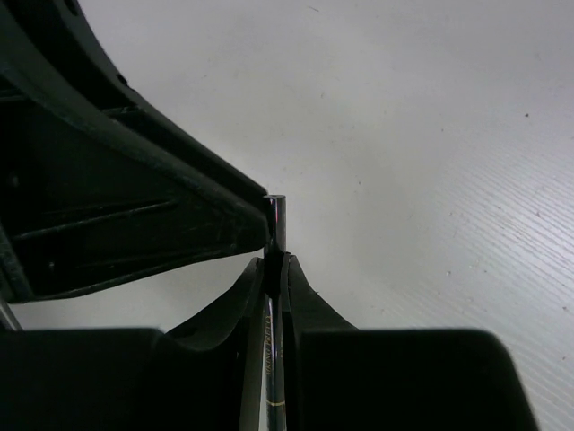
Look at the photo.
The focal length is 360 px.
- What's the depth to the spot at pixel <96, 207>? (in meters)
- In camera coordinates, the spot at pixel <96, 207> has a depth of 0.12 meters.
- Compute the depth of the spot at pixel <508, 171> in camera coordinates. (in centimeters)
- Measured from the camera, the spot at pixel <508, 171> is 23 centimeters away.
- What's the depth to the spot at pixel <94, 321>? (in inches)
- The spot at pixel <94, 321> appears at a camera distance of 13 inches.
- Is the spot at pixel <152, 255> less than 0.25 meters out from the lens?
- Yep.
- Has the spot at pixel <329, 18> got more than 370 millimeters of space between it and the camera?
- Nope.
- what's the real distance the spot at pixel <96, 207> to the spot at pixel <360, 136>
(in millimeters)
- The distance from the spot at pixel <96, 207> to the spot at pixel <360, 136> is 198 millimeters.
